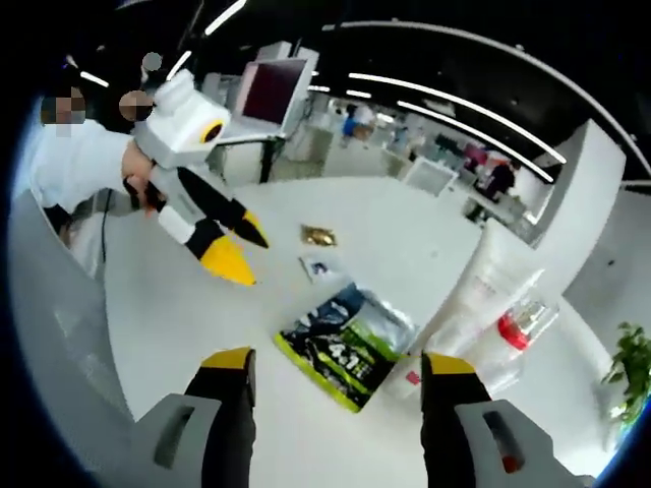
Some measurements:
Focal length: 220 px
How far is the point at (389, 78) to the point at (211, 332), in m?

4.587 meters

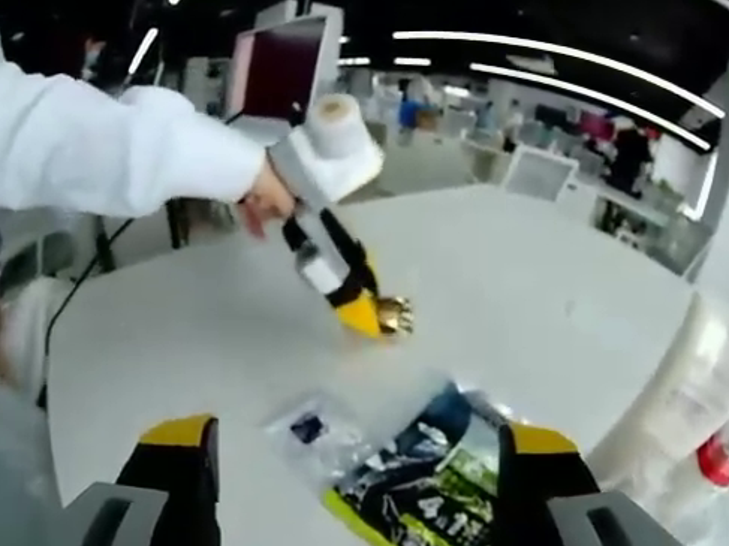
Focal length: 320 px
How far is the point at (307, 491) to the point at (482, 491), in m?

0.118 meters

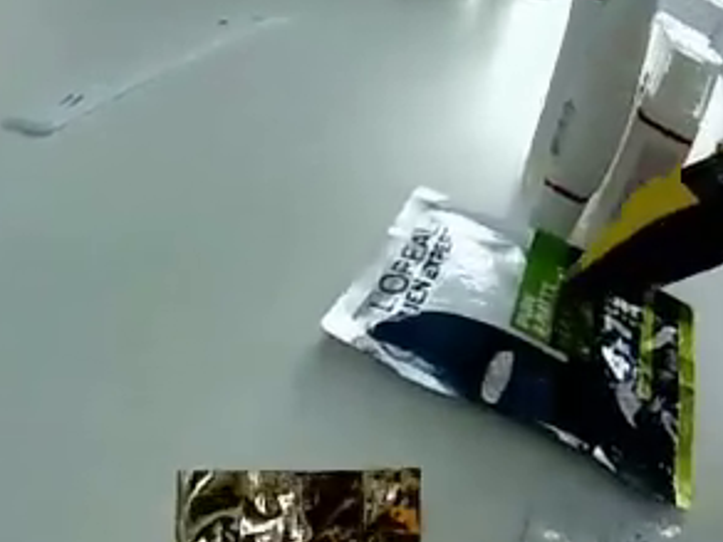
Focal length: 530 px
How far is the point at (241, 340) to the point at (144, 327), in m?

0.037 meters

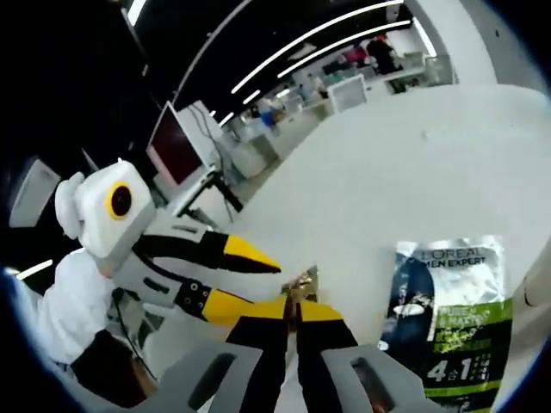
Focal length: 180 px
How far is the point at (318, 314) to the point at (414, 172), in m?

0.240 meters

